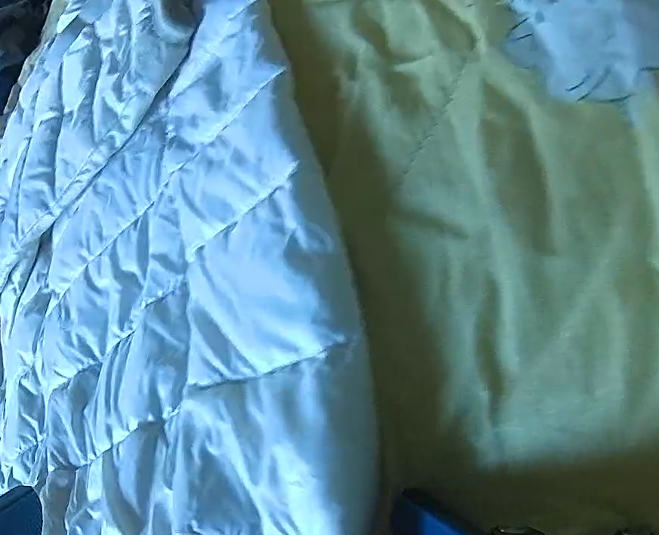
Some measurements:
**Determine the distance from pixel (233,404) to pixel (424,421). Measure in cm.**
6.6

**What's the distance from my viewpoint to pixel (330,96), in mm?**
201

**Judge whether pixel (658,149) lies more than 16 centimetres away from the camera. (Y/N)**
N.

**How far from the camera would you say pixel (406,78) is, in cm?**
17.7

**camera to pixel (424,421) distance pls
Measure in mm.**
139

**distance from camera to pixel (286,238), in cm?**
17.8

